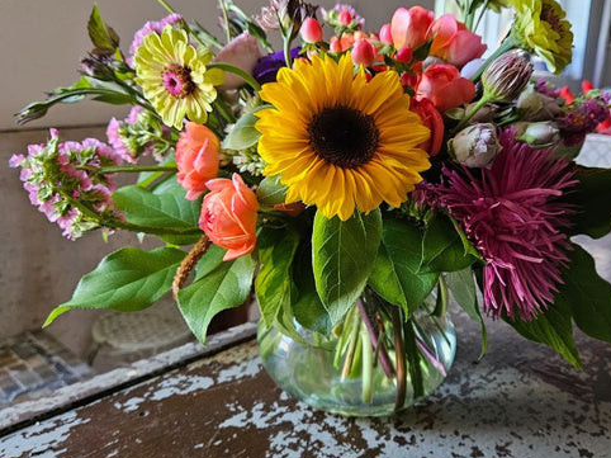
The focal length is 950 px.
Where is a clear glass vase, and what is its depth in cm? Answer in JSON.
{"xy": [364, 358], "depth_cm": 70.6}
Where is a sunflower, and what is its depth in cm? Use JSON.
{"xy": [340, 136], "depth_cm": 58.1}
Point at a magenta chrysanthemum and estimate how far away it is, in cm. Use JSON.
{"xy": [512, 222], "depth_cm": 59.0}
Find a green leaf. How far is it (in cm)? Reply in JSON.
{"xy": [124, 281], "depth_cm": 64.8}
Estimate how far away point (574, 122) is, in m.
0.67
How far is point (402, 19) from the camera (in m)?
0.66
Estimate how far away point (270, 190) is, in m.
0.61
